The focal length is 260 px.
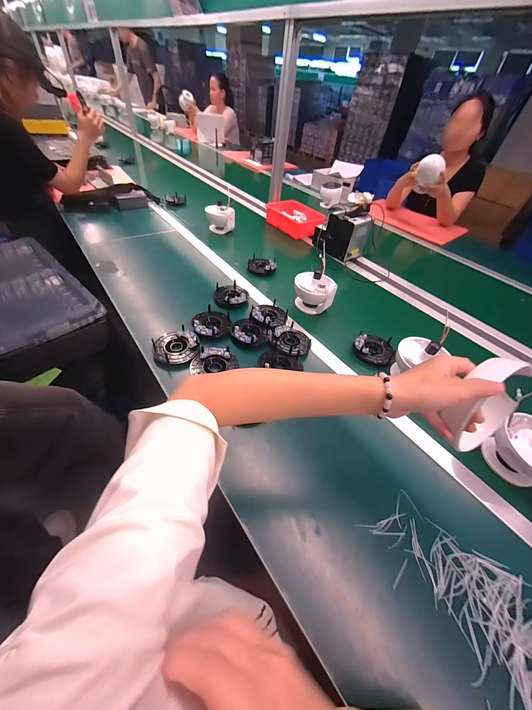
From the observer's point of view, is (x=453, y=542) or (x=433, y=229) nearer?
(x=453, y=542)

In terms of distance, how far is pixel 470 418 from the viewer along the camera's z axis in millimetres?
255

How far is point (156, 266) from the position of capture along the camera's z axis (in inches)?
43.19

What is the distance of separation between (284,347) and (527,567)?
0.54 metres

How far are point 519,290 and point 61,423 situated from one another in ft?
5.75

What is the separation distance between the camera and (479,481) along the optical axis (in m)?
0.47

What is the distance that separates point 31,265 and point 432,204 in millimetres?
1929

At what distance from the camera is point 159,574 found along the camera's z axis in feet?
0.49

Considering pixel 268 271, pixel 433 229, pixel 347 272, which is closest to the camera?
pixel 268 271

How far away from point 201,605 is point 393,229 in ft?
5.46

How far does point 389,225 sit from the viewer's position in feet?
4.57

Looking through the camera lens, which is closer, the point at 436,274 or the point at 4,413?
the point at 4,413

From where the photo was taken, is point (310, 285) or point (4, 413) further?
point (310, 285)

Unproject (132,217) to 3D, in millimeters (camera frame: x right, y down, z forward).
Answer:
(-599, -614, 1146)

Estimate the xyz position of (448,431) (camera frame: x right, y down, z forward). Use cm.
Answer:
(19.7, 8.3, 27.5)

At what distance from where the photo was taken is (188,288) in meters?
1.11

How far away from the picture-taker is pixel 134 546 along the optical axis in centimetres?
15.1

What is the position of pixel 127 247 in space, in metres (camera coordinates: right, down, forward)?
(-0.573, -0.444, 1.056)

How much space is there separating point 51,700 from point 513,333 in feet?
6.97

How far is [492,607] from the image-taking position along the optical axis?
35.2 cm

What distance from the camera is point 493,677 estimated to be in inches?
12.18

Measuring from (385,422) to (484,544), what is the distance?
0.748 ft

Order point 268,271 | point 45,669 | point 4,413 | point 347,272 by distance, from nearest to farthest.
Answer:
point 45,669 → point 4,413 → point 268,271 → point 347,272
